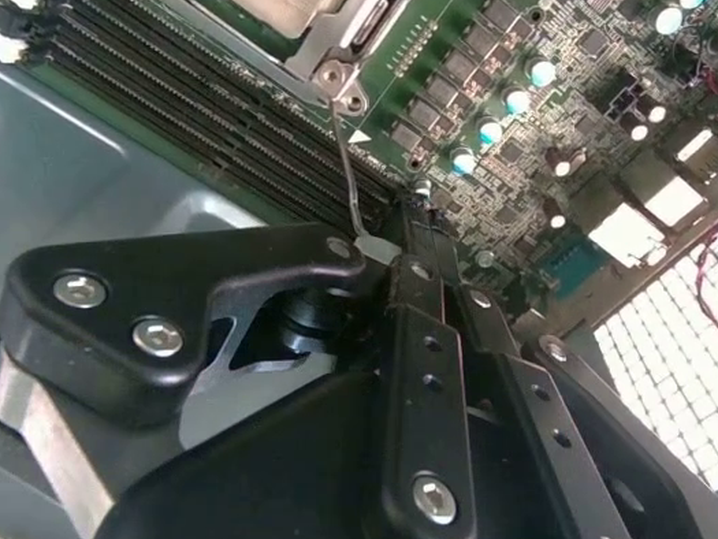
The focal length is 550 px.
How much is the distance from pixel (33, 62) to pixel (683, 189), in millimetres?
226
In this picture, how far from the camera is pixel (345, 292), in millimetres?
108
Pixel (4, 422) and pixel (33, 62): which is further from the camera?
pixel (33, 62)
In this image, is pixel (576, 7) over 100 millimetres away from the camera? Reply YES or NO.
YES
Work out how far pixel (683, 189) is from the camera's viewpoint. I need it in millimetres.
177
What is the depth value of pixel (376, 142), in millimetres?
205
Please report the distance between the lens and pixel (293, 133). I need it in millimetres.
205
